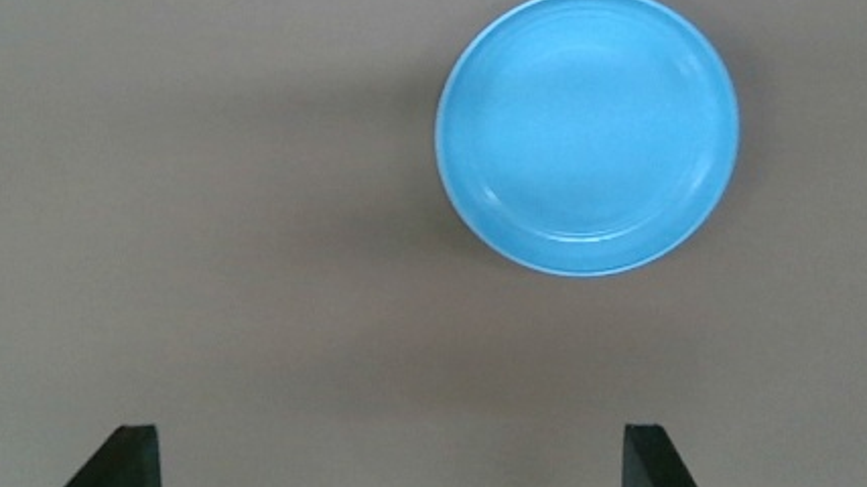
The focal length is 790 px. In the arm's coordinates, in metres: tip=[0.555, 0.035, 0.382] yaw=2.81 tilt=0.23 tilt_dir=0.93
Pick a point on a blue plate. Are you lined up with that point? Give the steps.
Blue plate: at (587, 116)
Going straight down, the gripper lands at: (465, 69)
Gap right in the image ≈ 0.082 m
Gap up in the image ≈ -0.035 m
Image right, in the arm's axes = (cos(yaw), sin(yaw)) = (cos(2.81), sin(2.81)) = (-0.946, 0.326)
Image up, in the arm's axes = (-sin(yaw), cos(yaw)) = (-0.326, -0.946)
Move = gap right × image right + gap up × image up = 0.082 × (-0.946, 0.326) + (-0.035) × (-0.326, -0.946) = (-0.066, 0.060) m
Goal = tip + move = (0.555, 0.035) + (-0.066, 0.060) = (0.489, 0.095) m
Length of the move = √((-0.066)² + 0.060²) = 0.089 m
Lined up (within 0.02 m)? 0.089 ≥ 0.02, so no
